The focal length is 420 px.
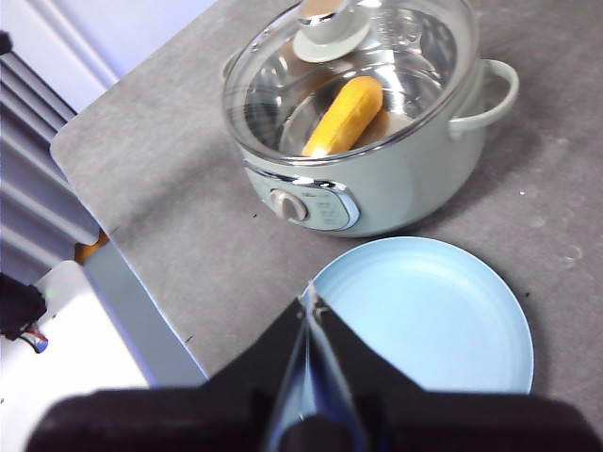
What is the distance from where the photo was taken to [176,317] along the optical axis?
0.466 metres

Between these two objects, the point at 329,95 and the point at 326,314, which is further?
the point at 329,95

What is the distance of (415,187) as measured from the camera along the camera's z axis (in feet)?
1.209

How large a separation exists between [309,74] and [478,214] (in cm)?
23.3

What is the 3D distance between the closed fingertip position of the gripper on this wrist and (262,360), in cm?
4.6

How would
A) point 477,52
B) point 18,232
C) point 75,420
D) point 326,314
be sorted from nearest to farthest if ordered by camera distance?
point 75,420 < point 326,314 < point 477,52 < point 18,232

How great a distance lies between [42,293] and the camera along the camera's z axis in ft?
1.839

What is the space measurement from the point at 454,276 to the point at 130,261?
385 millimetres

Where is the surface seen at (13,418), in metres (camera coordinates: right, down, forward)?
(-0.330, 0.217, 0.472)

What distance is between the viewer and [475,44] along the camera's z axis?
1.116 feet

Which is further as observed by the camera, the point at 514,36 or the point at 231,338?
the point at 514,36

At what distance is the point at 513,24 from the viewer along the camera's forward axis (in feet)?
1.776

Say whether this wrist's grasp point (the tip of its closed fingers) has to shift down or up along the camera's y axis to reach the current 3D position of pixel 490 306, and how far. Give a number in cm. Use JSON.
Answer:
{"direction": "down", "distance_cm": 4.3}

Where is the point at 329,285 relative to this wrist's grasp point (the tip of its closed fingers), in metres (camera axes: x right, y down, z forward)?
(0.020, 0.033, 0.276)

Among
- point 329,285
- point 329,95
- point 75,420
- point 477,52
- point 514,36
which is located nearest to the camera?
point 75,420

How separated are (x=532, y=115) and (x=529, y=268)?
184mm

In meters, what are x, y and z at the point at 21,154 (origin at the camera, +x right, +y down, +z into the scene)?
(-0.918, -0.223, 1.359)

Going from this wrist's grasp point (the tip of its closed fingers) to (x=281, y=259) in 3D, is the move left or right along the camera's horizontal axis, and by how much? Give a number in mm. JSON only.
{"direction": "left", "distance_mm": 31}

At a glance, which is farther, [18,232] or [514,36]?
[18,232]

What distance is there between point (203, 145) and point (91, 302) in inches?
10.05

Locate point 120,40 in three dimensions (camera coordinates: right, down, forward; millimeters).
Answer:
(-572, -557, 1292)

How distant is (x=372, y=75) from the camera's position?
1.543 ft

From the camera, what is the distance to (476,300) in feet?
1.200

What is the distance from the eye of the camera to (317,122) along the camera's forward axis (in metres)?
0.492

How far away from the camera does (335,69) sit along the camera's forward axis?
0.473m

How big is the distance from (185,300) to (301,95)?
0.264m

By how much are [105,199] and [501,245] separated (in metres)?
0.525
